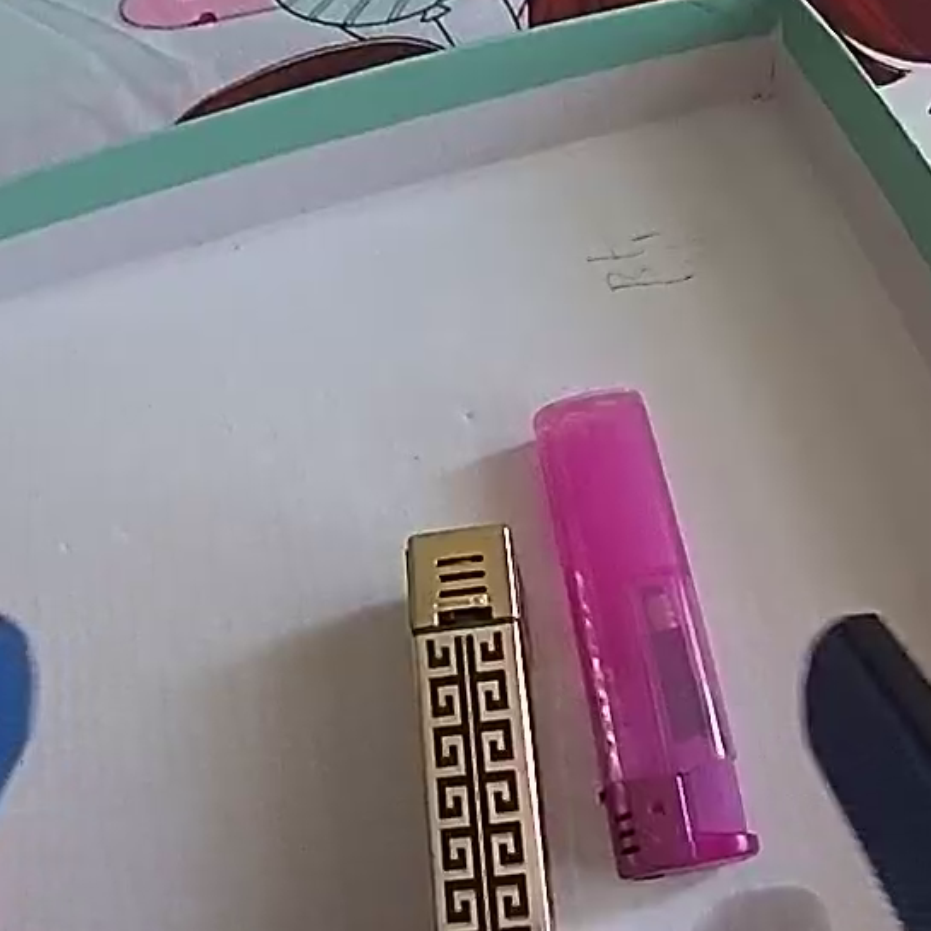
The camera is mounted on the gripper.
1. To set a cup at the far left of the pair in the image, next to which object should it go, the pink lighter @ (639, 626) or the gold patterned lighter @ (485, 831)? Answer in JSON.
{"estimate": "the gold patterned lighter"}
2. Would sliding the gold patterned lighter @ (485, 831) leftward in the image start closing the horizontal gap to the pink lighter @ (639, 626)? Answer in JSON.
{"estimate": "no"}
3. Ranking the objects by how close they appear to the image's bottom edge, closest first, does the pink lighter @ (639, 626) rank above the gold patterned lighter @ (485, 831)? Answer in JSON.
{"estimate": "no"}
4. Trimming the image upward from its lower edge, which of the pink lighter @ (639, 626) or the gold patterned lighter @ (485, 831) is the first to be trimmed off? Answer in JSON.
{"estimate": "the gold patterned lighter"}
